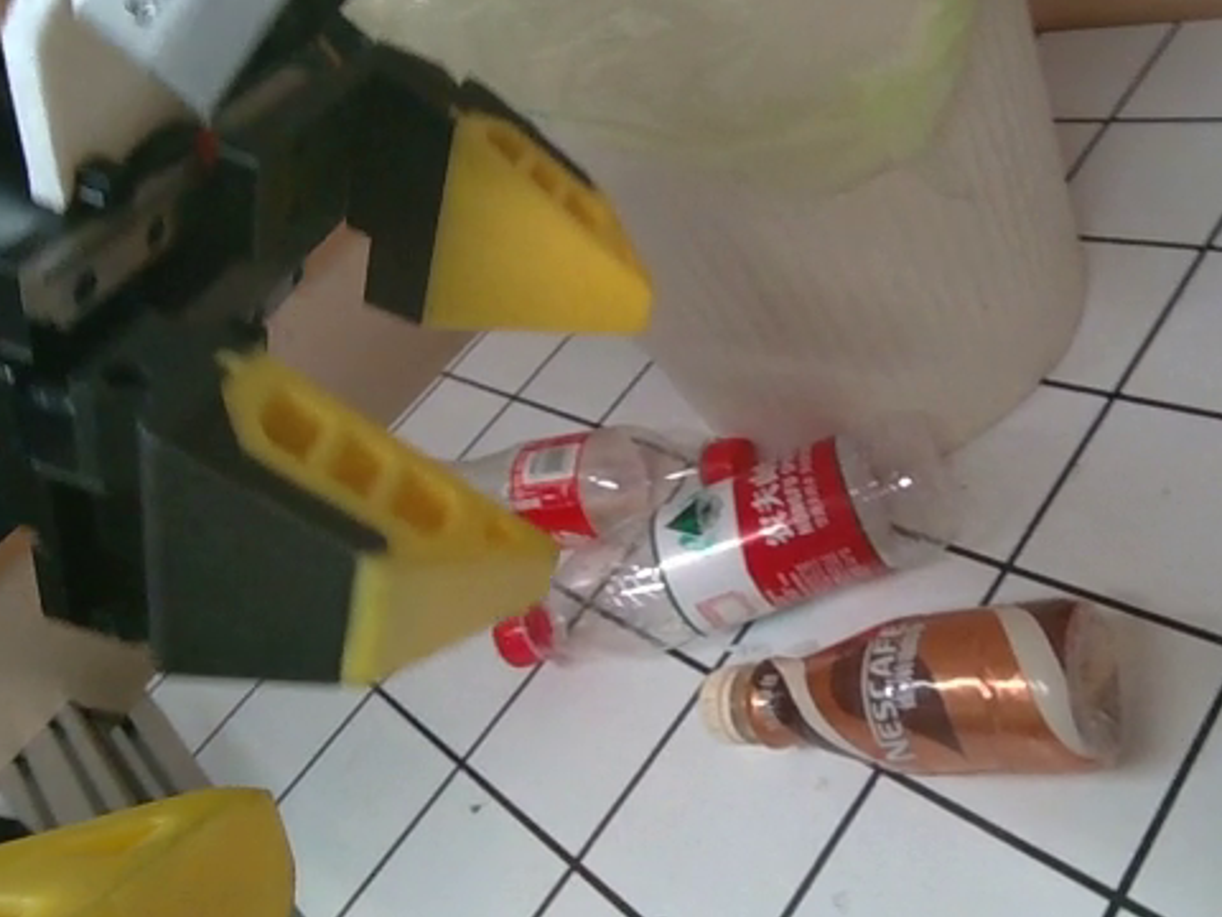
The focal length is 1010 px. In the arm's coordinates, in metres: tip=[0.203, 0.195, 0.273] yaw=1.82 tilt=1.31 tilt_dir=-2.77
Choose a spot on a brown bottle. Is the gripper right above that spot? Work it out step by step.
Brown bottle: pixel (994, 689)
Going straight down, the gripper lands: below the image
Error right in the image ≈ -0.015 m
Error up in the image ≈ 0.143 m
Image right, in the arm's axes = (cos(yaw), sin(yaw)) = (cos(1.82), sin(1.82)) = (-0.247, 0.969)
Image up, in the arm's axes = (-sin(yaw), cos(yaw)) = (-0.969, -0.247)
Move = error right · image right + error up · image up = -0.015 · (-0.247, 0.969) + 0.143 · (-0.969, -0.247) = (-0.135, -0.050) m
New position = tip + move = (0.203, 0.195) + (-0.135, -0.050) = (0.068, 0.145) m
Distance to move = √((-0.135)² + (-0.050)²) = 0.144 m
Lined up (within 0.02 m)? 0.144 ≥ 0.02, so no
